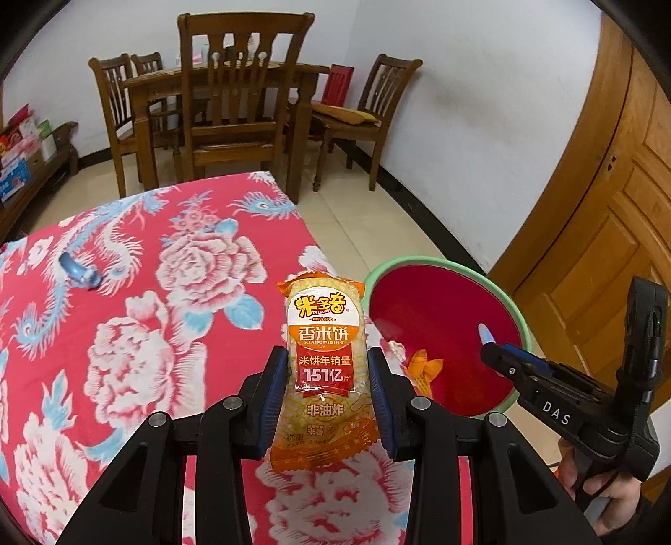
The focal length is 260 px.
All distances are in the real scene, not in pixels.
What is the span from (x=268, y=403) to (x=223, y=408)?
15 millimetres

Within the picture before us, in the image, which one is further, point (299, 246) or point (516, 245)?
point (516, 245)

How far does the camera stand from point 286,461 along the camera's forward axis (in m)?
0.092

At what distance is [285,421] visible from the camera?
0.101m

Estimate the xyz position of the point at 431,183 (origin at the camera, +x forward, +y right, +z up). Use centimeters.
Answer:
(126.8, 56.1, 57.0)

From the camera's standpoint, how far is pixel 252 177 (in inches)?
15.03

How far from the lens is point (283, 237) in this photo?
0.292 metres

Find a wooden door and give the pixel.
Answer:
(607, 209)

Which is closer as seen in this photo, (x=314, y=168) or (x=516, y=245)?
(x=516, y=245)

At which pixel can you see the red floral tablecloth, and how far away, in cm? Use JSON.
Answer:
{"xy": [139, 293], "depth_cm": 20.2}

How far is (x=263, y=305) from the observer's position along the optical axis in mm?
225

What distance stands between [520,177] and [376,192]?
972 millimetres

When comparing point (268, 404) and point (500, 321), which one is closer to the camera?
point (268, 404)

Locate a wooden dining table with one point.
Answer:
[161, 81]

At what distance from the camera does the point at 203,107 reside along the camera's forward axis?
1452 mm

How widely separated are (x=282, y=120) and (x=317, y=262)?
2.575 ft

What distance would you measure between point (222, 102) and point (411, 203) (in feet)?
3.864

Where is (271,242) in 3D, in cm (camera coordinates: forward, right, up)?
(28.1, -6.5, 4.9)

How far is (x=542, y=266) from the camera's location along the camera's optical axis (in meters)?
0.948

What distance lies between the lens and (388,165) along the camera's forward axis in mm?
1557
